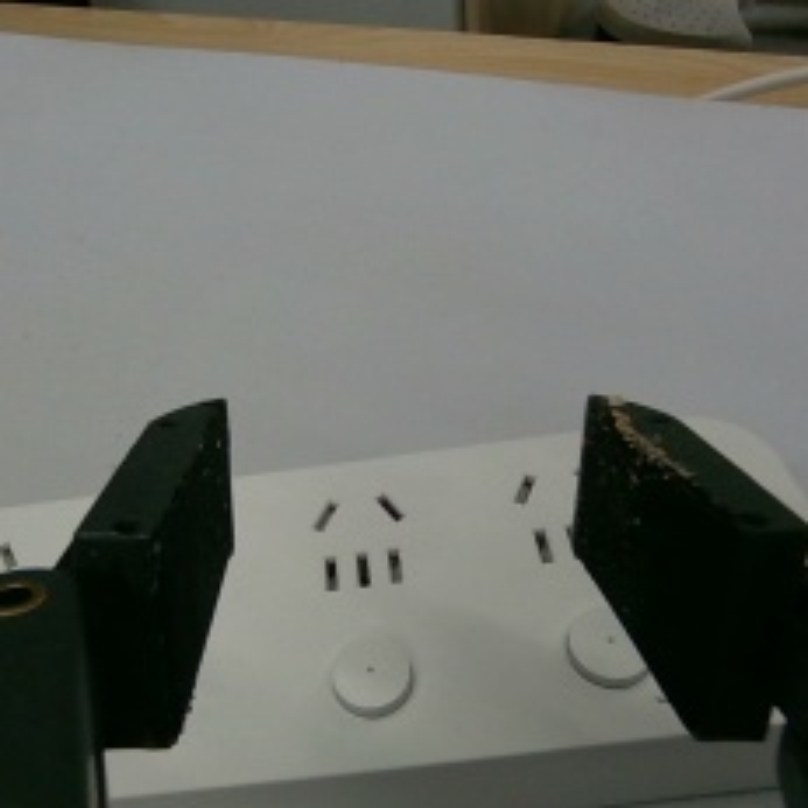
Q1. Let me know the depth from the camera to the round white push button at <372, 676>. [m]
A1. The depth is 0.133m.

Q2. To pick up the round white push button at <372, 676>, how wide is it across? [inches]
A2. Around 0.5in, I'd say.

